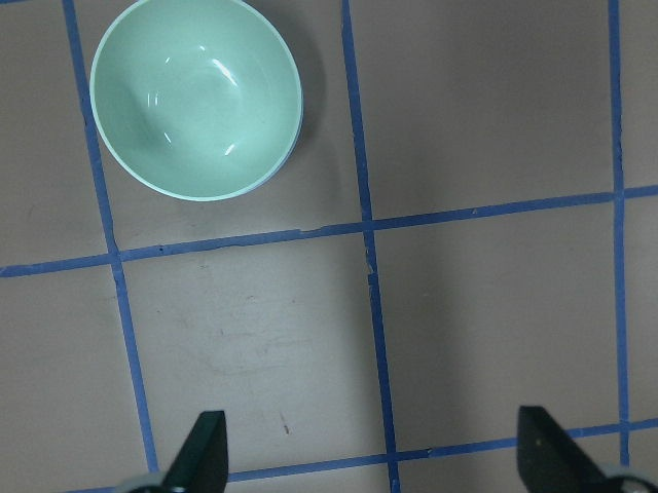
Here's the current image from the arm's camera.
the spot at pixel x=549, y=140 z distance from camera	442 mm
distance between the spot at pixel x=588, y=119 and the spot at pixel x=196, y=194	358 mm
the spot at pixel x=5, y=449 distance from viewpoint	473 mm
distant one of the spot at pixel x=412, y=288, the spot at pixel x=196, y=194	the spot at pixel x=412, y=288
measured depth of the spot at pixel x=391, y=444	483 mm
